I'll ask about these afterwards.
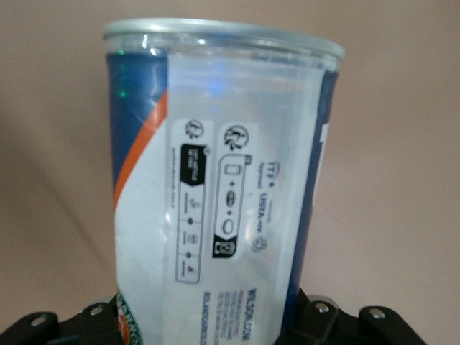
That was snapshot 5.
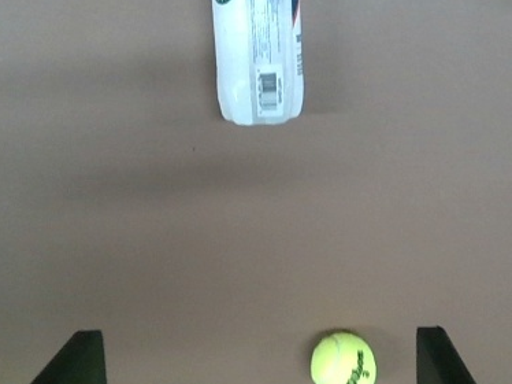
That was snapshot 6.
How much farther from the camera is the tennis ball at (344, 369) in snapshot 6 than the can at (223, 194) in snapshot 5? 44.8 cm
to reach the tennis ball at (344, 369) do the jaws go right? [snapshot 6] yes
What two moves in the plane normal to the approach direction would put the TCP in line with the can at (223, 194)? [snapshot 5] 0.8 cm to the right, 6.3 cm up
